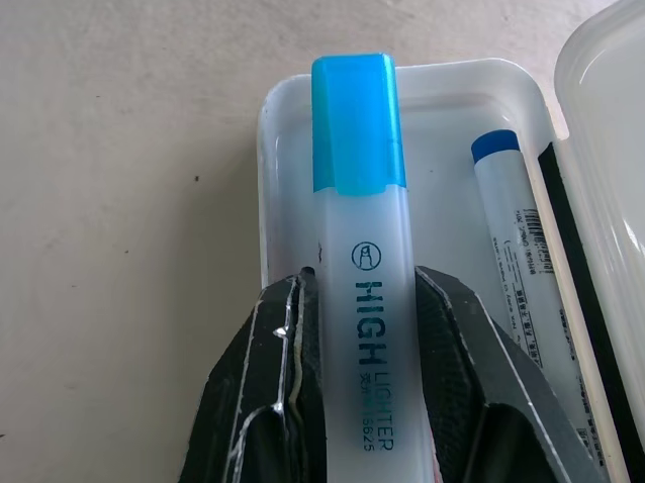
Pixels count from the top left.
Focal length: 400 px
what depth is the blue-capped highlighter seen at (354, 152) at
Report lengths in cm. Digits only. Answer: 9.3
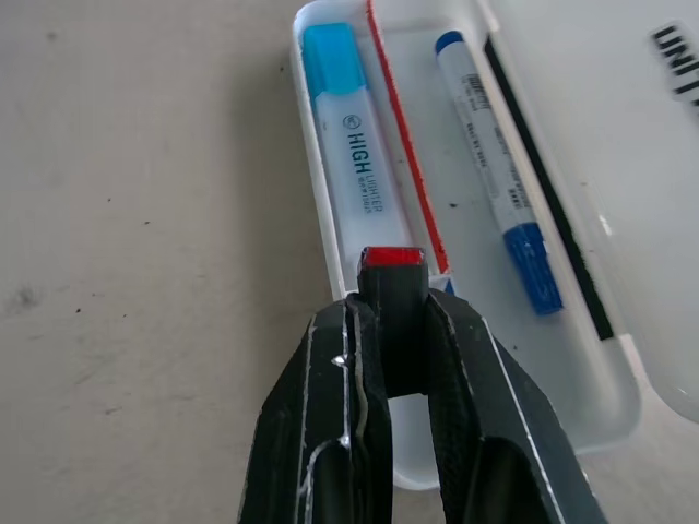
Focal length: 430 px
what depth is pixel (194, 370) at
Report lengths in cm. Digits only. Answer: 15.1
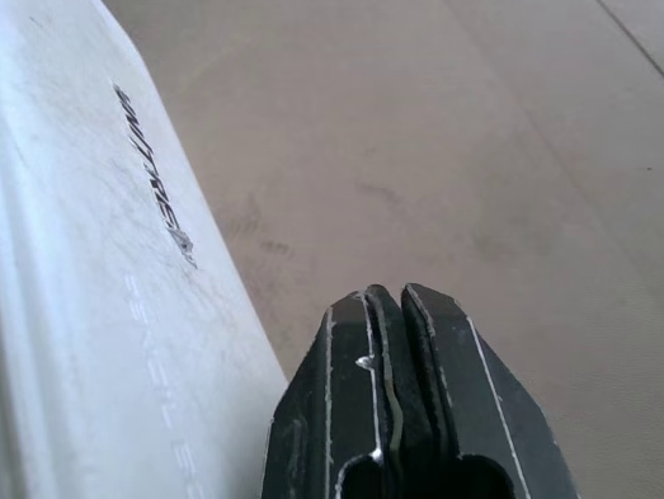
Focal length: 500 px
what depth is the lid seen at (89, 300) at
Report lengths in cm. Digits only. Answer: 7.3
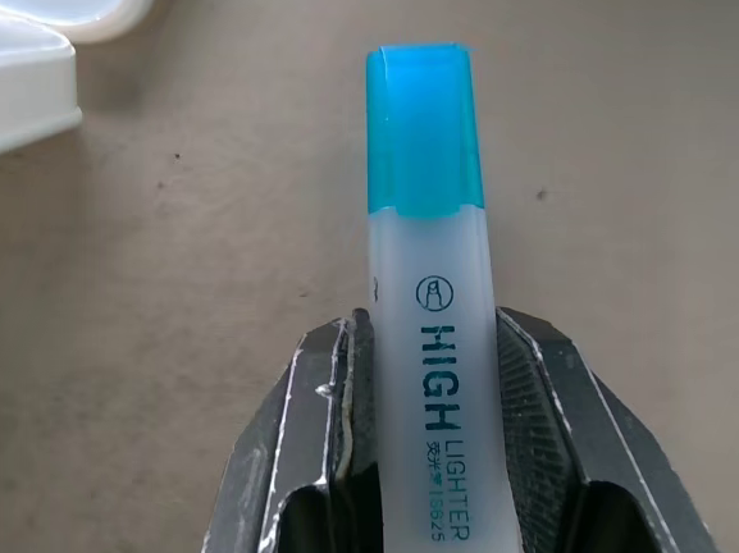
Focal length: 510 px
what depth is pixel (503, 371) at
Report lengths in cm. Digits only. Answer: 8.6
